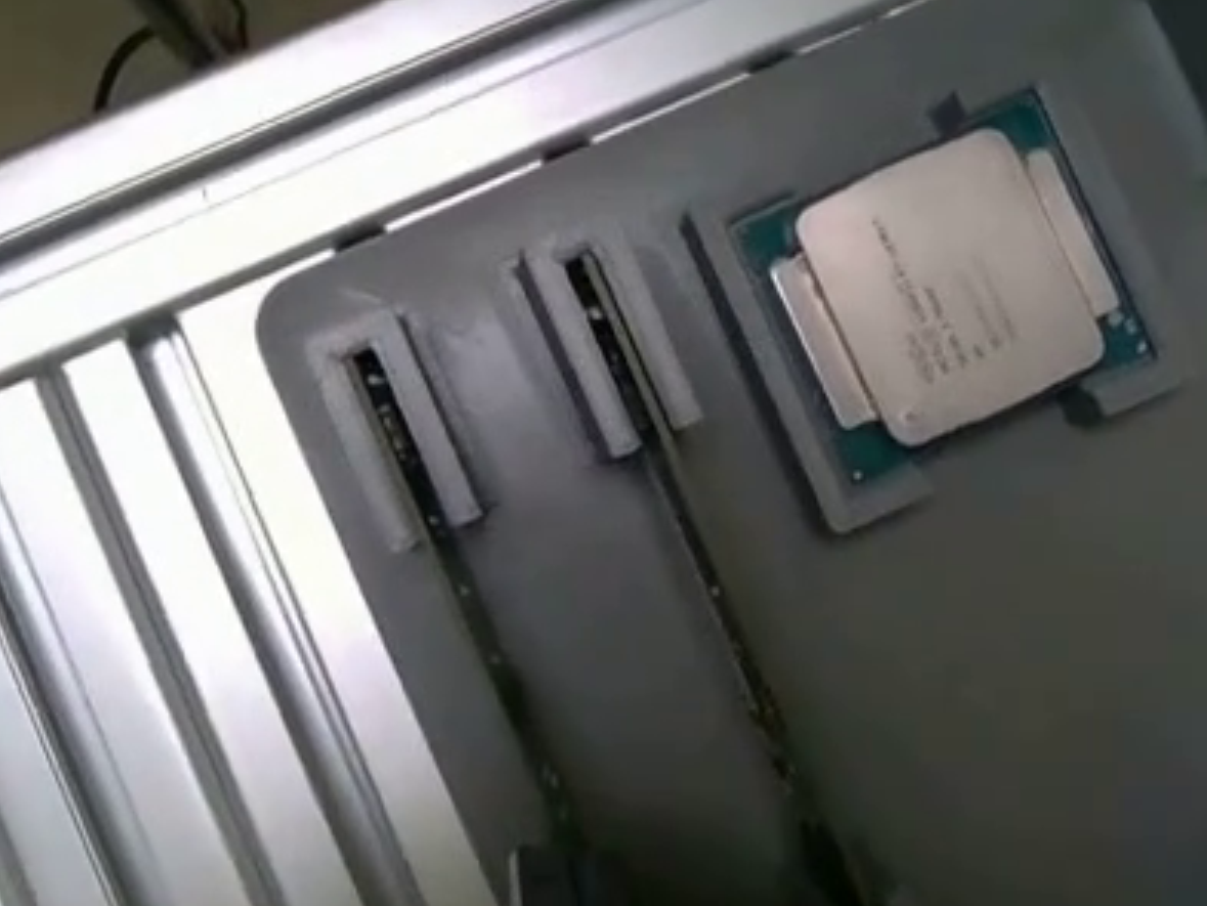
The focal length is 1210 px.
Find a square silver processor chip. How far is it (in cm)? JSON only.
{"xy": [953, 293], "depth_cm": 19.0}
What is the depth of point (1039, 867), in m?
0.200
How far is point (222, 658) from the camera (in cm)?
21.2
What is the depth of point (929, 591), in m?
0.201
